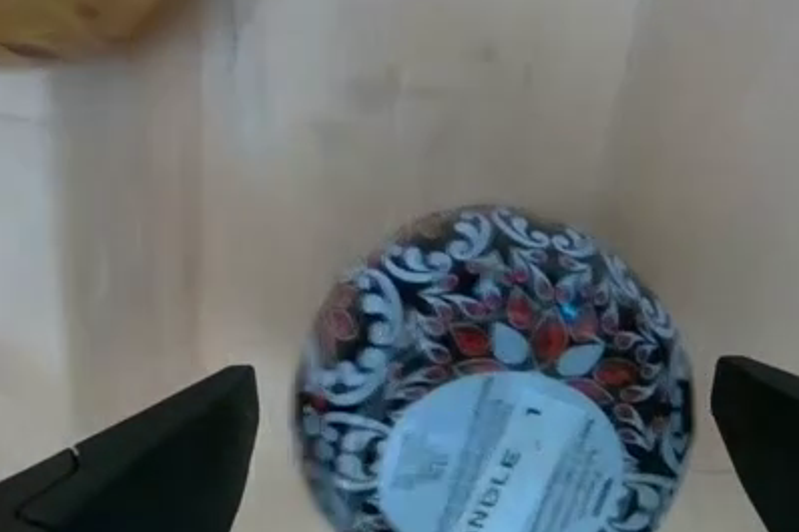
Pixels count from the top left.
1. Could you estimate how far the round patterned candle tin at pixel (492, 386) is from the fingertips of the gripper? Give it in m.
0.030
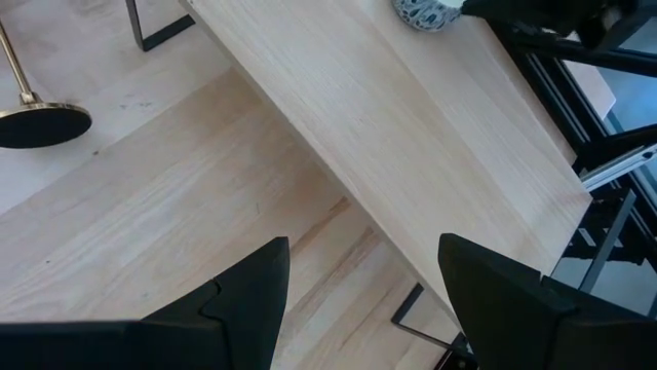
2. Could you estimate how far the slim gold stem is from the fingertips of the gripper? Give it in m.
0.345
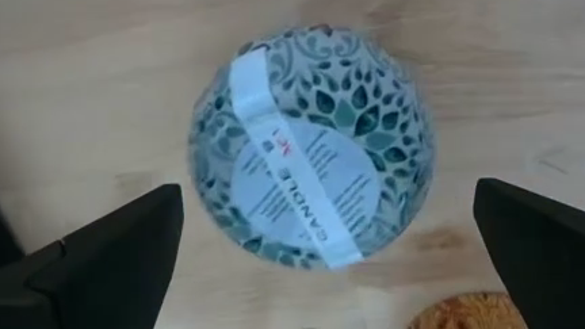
3. Could you estimate how far the round patterned candle tin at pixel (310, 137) is from the fingertips of the gripper? Give it in m.
0.019
